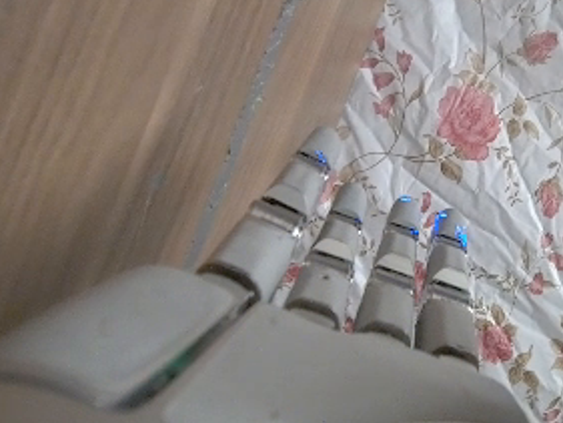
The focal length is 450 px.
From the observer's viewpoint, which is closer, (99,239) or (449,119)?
(99,239)

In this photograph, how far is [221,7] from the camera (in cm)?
21.1

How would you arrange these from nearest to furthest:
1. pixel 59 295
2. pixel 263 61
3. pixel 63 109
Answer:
pixel 63 109 < pixel 59 295 < pixel 263 61

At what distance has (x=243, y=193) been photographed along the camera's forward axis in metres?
0.324

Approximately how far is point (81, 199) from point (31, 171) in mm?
25

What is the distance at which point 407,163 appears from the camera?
1.671ft

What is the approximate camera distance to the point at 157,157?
213 mm

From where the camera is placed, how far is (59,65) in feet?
0.496

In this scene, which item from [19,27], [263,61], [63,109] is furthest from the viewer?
[263,61]

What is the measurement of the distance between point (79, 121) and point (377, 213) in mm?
391

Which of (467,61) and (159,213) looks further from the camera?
(467,61)

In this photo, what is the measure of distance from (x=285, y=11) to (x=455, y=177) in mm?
301

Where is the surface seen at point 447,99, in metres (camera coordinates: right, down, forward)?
(0.191, -0.122, 0.496)

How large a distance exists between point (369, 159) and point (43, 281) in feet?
1.279

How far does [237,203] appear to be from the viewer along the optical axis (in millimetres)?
322

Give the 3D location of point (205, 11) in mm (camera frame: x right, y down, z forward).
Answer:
(-27, -74, 203)

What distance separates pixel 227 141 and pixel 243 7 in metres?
0.068

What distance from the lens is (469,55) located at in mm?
494

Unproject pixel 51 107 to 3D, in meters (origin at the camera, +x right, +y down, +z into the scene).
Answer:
(-0.060, -0.027, 0.155)

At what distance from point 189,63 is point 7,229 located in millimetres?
86

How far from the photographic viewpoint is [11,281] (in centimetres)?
16.9

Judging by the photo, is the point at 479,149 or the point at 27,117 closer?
the point at 27,117

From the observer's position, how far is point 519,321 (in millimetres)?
474
